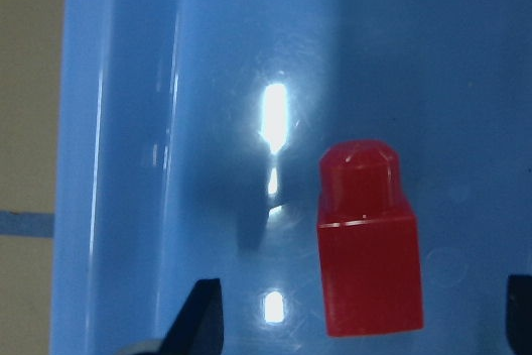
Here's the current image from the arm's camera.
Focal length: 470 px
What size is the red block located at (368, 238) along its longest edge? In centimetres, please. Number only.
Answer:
6.1
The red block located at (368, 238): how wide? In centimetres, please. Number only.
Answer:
3.0
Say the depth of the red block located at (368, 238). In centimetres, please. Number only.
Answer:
14.4
